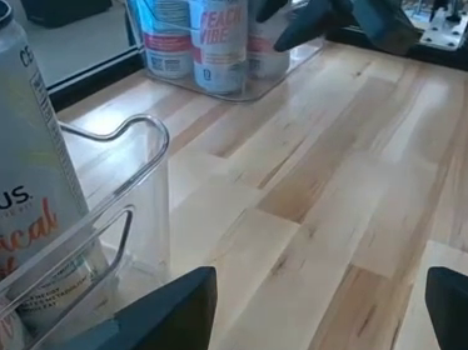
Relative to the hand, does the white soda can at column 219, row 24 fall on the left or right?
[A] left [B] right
[A] left
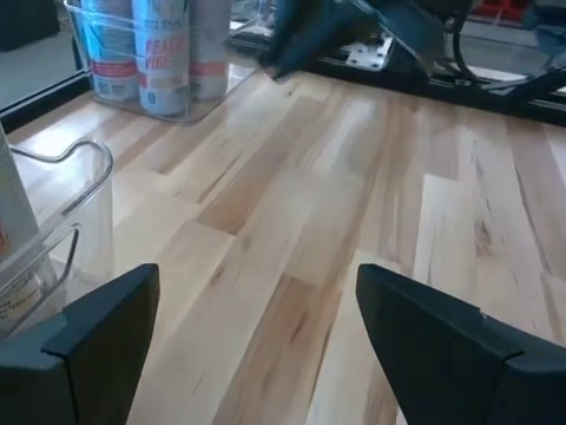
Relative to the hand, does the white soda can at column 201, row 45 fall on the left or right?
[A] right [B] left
[B] left
